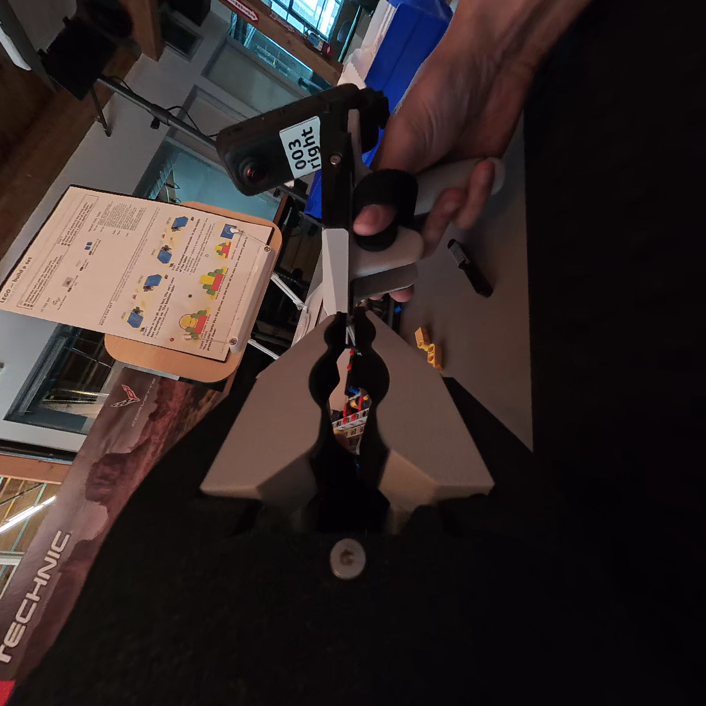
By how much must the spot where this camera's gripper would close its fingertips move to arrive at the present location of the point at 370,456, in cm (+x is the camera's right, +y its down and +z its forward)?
(0.5, 4.1, -7.7)

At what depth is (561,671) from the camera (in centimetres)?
3.9

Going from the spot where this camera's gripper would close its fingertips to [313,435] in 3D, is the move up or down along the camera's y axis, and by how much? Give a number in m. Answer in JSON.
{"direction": "down", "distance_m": 0.036}

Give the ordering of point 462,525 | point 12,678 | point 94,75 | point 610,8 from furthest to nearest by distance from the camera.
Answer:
point 94,75
point 12,678
point 610,8
point 462,525

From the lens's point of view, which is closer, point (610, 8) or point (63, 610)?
point (610, 8)

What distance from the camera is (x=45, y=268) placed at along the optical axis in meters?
0.553

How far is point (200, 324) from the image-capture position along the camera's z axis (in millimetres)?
529

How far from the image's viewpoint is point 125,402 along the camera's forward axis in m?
0.415

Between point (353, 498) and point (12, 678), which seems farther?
point (12, 678)

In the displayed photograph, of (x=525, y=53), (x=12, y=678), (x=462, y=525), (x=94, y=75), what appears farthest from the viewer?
(x=94, y=75)

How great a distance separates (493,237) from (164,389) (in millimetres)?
465

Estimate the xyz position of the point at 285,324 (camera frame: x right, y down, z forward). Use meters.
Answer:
(-0.518, -0.222, 2.276)

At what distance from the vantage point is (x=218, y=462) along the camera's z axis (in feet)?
0.228

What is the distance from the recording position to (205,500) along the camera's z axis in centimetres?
6.2

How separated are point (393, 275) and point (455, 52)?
12.6cm

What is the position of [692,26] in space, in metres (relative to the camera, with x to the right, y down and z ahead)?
(0.130, -0.125, 0.113)

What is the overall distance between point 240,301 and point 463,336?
1.460ft

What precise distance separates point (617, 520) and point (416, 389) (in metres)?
0.070

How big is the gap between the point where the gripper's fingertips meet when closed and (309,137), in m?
0.158

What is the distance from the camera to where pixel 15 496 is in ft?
11.176

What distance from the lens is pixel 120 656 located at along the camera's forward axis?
40mm

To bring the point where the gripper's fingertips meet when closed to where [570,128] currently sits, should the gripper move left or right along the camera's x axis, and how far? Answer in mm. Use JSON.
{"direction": "right", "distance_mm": 114}

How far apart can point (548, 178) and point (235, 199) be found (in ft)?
16.360

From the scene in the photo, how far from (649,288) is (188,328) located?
580mm

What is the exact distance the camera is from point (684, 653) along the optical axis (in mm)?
69

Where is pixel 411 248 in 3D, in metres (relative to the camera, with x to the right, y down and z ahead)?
(0.034, -0.061, 0.174)

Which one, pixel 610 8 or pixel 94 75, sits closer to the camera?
pixel 610 8
